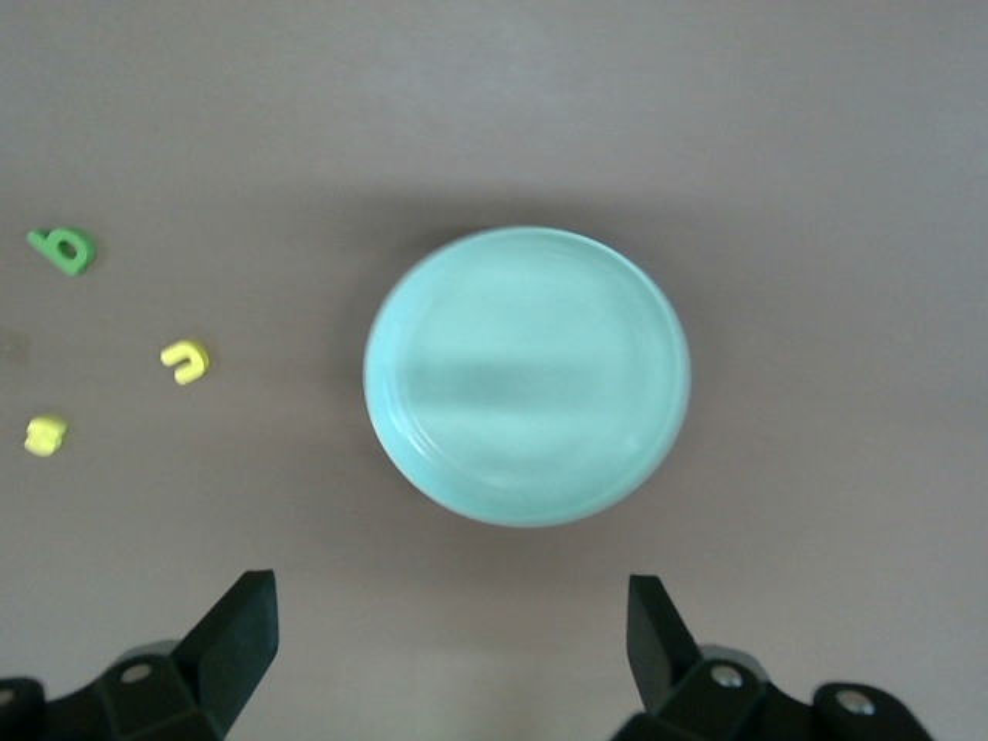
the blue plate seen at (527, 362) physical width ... 0.20 meters
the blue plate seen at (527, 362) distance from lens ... 0.38 meters
